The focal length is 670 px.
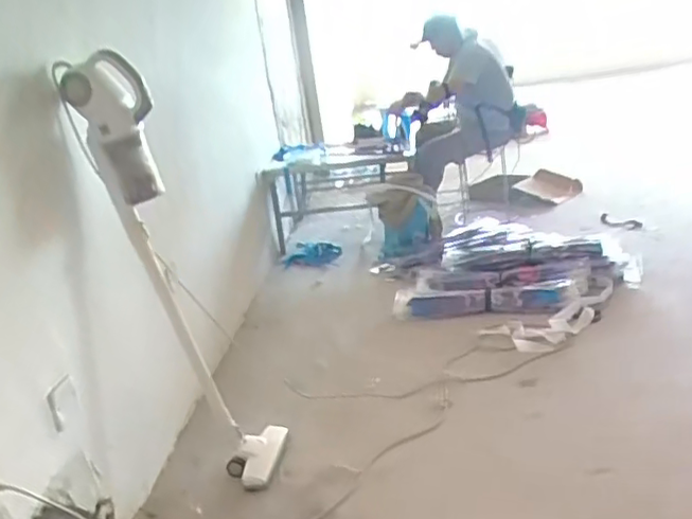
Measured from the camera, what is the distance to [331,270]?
284.8 cm

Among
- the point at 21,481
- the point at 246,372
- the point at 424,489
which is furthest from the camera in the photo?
the point at 246,372

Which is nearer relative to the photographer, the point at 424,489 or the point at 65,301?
the point at 65,301

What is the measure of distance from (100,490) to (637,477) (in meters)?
1.17

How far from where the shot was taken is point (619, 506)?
1.49 metres

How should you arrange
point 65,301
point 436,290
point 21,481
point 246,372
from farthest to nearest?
point 436,290, point 246,372, point 65,301, point 21,481

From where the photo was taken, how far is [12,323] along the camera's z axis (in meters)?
1.19

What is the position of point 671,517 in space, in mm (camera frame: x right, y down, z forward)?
(715, 567, 1463)

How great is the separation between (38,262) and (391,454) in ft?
3.08

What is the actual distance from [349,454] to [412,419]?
8.14 inches

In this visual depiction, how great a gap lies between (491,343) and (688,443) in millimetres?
665

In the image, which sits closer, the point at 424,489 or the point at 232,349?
the point at 424,489

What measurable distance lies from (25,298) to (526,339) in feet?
4.70

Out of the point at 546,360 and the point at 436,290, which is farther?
the point at 436,290

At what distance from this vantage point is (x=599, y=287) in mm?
2287

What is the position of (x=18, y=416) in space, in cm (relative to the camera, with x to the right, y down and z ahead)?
(-58.1, 27.9, 118.1)

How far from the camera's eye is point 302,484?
5.223ft

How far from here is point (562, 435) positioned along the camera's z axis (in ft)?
5.31

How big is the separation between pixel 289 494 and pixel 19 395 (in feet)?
2.21

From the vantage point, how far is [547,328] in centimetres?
210.3

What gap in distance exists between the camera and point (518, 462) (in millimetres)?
1554

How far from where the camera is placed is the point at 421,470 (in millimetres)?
1607

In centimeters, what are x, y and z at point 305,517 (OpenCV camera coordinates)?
(-9.1, 58.4, 150.8)
